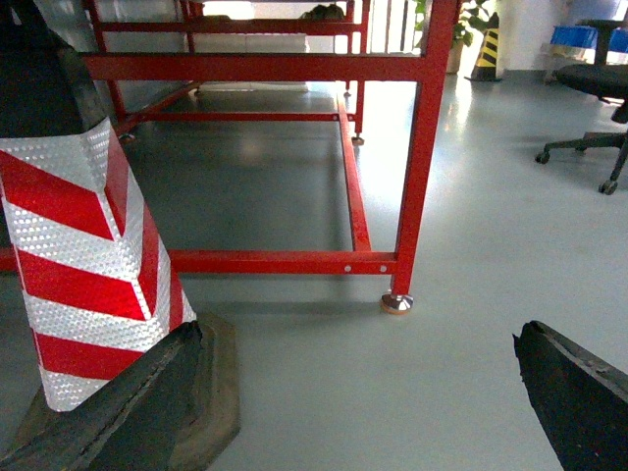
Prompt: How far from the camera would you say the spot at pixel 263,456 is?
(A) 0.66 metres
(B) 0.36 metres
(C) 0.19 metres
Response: A

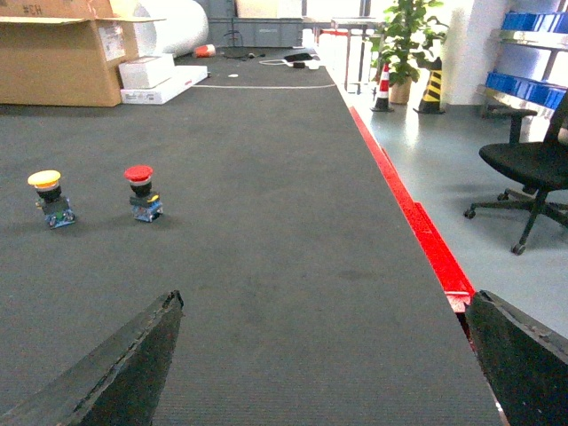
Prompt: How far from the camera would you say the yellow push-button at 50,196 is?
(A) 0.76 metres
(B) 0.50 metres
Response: B

